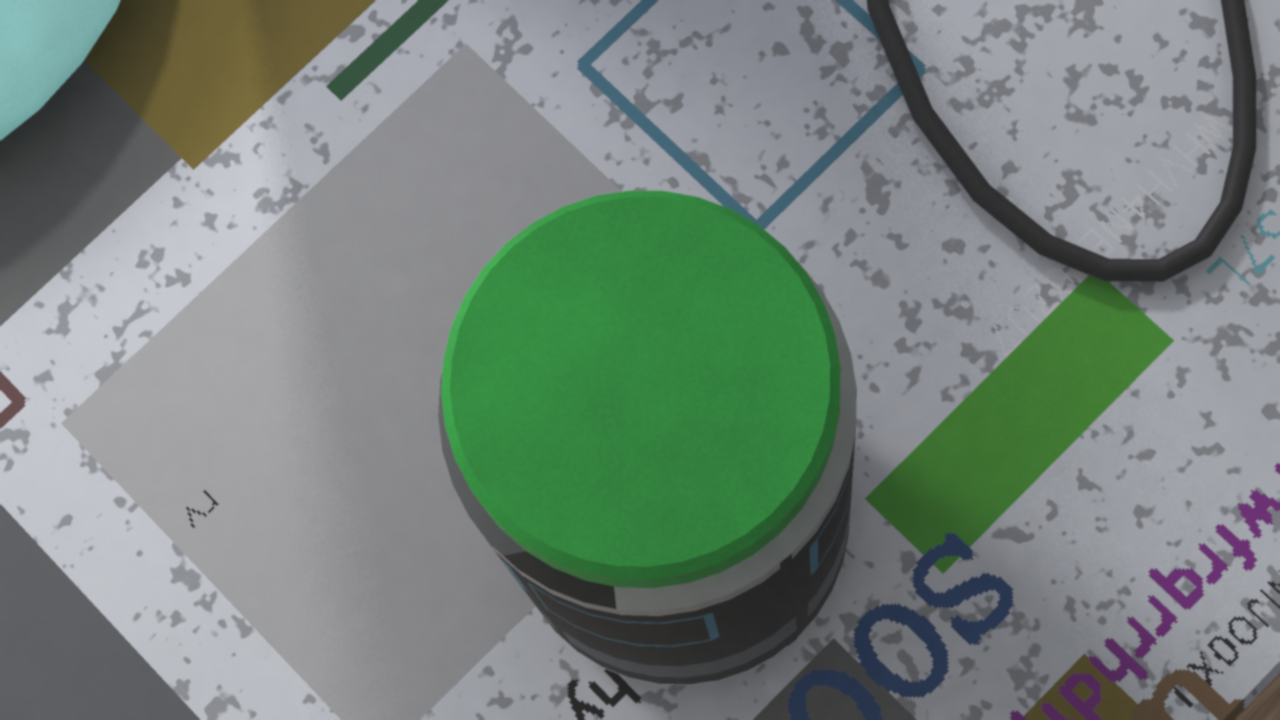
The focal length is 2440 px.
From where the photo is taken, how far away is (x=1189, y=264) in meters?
0.61

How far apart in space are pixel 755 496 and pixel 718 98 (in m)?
0.20

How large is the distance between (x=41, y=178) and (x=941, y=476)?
0.25 m

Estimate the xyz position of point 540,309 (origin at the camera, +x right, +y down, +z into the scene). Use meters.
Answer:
(-0.019, -0.010, 0.468)

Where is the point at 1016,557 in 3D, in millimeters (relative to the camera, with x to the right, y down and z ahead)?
(92, 48, 598)

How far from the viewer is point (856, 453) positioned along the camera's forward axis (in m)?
0.61

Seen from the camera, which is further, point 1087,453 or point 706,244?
point 1087,453

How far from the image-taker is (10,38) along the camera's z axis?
2.096 feet

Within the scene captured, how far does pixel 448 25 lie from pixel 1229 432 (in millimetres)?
227

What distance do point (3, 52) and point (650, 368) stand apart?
256 mm

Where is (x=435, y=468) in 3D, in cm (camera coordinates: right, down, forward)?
(-5.1, 2.7, 61.3)

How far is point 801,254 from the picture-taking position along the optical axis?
62.1cm

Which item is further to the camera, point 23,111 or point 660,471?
point 23,111

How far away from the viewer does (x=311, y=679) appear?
602 mm

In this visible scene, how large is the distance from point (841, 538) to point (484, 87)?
0.17 meters

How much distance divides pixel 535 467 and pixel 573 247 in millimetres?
44

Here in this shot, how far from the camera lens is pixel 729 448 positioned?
459 millimetres

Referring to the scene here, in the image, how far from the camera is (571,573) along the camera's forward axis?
18.34 inches

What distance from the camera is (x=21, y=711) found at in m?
0.61

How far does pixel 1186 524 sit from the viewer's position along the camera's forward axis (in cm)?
59.7
